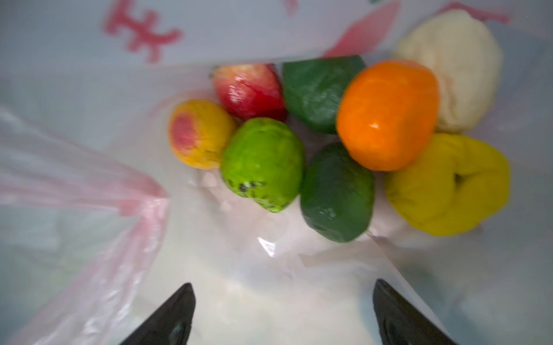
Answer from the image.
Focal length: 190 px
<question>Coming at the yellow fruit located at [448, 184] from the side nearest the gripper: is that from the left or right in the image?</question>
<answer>Left.</answer>
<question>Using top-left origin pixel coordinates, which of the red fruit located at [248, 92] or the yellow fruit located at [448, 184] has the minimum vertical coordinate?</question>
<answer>The red fruit.</answer>
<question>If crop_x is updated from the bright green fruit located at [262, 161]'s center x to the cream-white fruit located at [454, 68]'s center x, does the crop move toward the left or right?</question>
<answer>Right.</answer>
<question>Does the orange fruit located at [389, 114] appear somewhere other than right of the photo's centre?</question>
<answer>No.</answer>
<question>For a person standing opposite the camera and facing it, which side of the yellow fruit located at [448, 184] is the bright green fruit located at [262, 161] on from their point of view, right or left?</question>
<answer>Right.</answer>
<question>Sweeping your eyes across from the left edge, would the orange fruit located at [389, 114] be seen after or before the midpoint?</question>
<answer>After.</answer>
